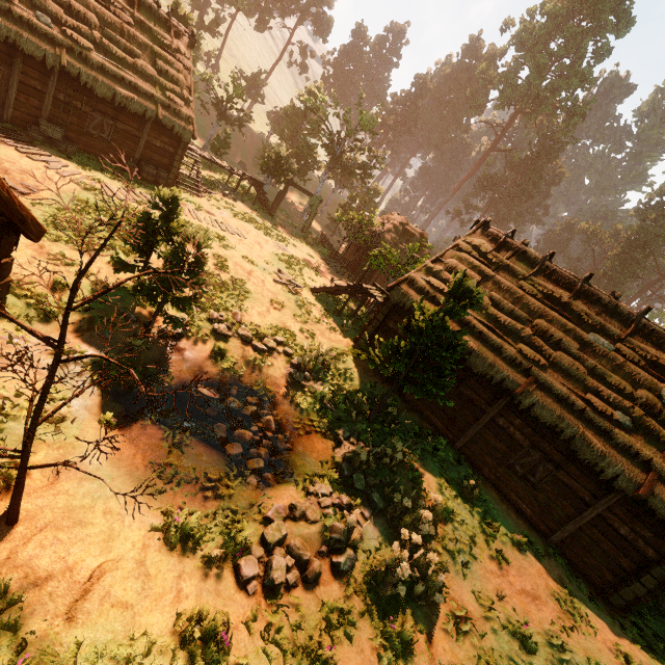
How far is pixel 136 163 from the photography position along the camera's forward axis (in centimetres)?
1855

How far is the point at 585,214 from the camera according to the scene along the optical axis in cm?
7731

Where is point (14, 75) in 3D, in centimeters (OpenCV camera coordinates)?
(-1314, -1061, 1372)

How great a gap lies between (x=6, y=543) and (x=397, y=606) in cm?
747

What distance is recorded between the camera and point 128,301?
1030cm

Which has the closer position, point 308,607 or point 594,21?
point 308,607

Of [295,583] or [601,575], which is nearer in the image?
[295,583]

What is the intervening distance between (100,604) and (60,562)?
35.2 inches

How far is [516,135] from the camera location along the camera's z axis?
71875 mm

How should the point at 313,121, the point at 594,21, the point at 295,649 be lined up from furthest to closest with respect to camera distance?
the point at 594,21 → the point at 313,121 → the point at 295,649

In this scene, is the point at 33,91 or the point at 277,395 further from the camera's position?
the point at 33,91

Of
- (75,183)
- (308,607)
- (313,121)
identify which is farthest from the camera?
(313,121)

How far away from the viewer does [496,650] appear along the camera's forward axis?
7270mm

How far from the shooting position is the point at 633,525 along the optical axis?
10.0 metres

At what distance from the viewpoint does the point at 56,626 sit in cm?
458

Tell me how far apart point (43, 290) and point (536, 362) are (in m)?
15.6

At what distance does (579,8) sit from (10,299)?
266 feet

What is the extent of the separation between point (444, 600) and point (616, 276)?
6580 cm

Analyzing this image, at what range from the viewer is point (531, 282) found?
1389 centimetres

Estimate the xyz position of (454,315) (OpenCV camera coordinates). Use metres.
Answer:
(3.75, -0.53, 10.22)

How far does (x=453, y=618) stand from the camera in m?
7.73

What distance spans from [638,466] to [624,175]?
316 ft

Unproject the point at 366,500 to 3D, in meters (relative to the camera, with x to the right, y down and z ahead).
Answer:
(0.98, 4.86, 9.63)
